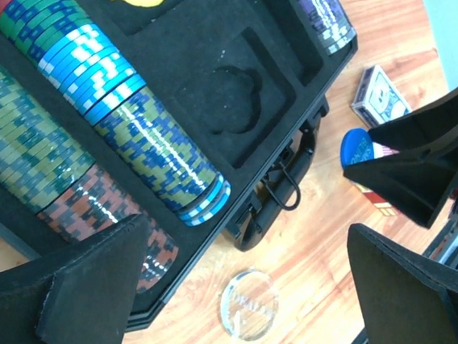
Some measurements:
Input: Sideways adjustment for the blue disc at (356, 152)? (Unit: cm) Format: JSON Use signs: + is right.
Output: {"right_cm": 9.5}
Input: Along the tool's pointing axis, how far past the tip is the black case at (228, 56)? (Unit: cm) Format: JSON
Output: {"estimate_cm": 15.9}
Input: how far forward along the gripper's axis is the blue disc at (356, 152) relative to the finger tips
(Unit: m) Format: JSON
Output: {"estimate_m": 0.141}
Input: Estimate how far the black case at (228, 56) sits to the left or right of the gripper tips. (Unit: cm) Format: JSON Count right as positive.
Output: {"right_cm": -1.7}
